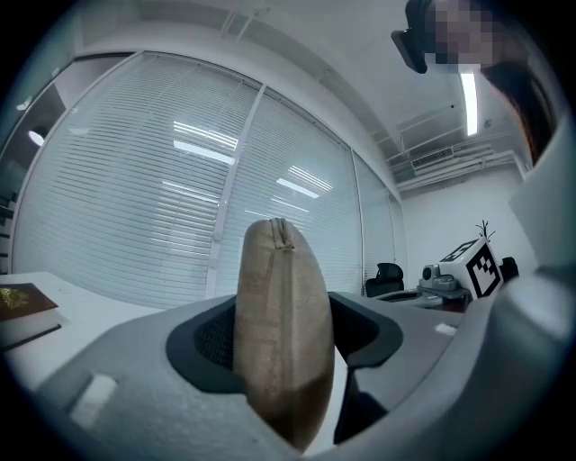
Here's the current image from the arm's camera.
Does pixel x=391, y=131 or the case @ x=283, y=333 sit farther from the camera?
Looks like pixel x=391, y=131.

camera to pixel x=324, y=265 distance pls
Roughly is fine.
That's 0.8 m.

Let me know the depth of pixel x=361, y=282. Roughly is fine.
Looks like 1.1 m.

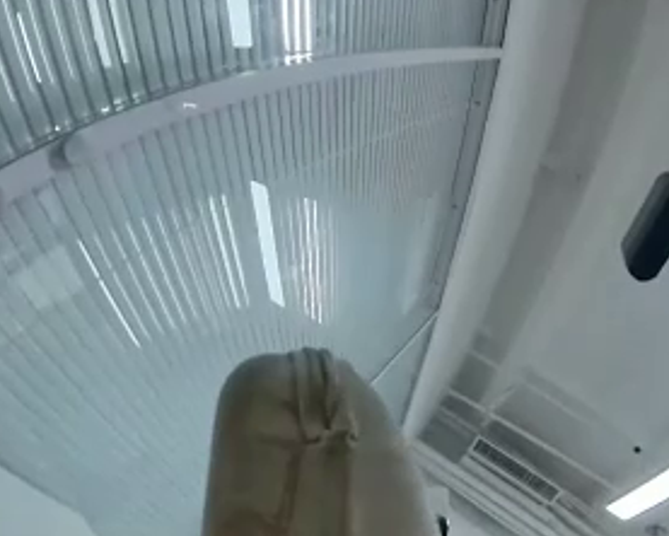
Does pixel x=505, y=119 or pixel x=631, y=141 sit farther from the camera?
Looks like pixel x=631, y=141.

camera to pixel x=143, y=353 distance pls
Roughly is fine.
That's 0.5 m.

Let me know the depth of pixel x=22, y=491. Roughly is fine.
Looks like 0.3 m.

